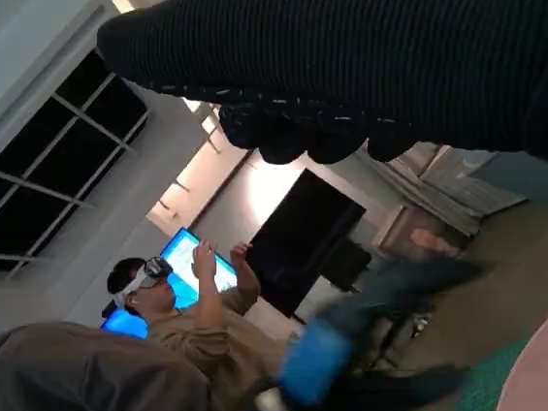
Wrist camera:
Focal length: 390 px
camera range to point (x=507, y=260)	8.1 feet
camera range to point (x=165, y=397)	1.5 feet
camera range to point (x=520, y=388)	0.9 feet
